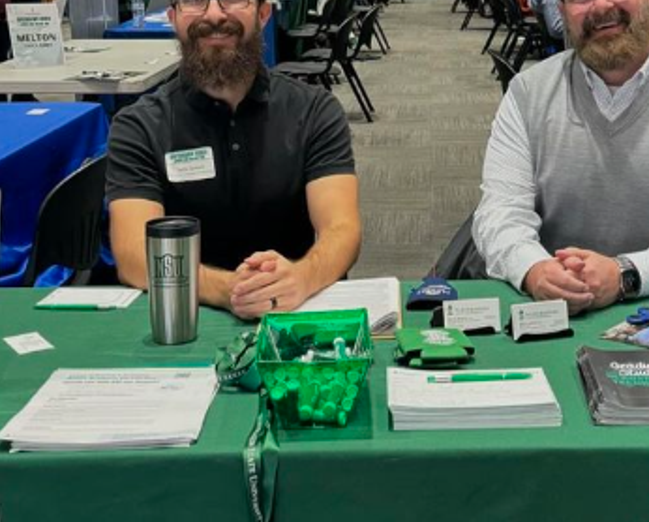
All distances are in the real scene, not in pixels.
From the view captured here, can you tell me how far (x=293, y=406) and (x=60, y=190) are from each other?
1.55m

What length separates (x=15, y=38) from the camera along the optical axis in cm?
544

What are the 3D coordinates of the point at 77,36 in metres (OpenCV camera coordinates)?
(-1.21, -1.10, 7.05)

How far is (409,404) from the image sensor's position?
1.59 m

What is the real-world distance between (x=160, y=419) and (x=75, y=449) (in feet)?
0.35

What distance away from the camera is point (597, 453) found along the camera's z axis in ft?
4.94

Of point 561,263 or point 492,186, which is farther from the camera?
point 492,186

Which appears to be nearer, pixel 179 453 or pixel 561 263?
pixel 179 453

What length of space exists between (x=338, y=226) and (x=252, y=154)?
229 mm

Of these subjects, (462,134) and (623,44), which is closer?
(623,44)

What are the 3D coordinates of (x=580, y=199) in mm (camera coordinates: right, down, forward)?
(482, -116, 2573)

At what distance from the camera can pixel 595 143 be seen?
2.53 m

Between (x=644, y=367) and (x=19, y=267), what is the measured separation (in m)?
2.37

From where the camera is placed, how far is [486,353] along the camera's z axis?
187 cm

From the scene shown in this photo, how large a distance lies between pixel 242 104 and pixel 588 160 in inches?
26.1

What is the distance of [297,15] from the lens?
1065 cm

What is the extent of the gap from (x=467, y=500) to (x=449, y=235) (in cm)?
429

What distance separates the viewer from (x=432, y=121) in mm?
8952

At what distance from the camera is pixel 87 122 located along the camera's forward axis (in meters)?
4.62

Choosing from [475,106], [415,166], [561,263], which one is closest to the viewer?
[561,263]

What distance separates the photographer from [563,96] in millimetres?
2555

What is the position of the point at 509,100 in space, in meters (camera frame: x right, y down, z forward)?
(0.35, -0.30, 2.59)

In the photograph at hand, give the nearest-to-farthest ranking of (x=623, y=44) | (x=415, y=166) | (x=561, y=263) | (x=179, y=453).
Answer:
(x=179, y=453)
(x=561, y=263)
(x=623, y=44)
(x=415, y=166)
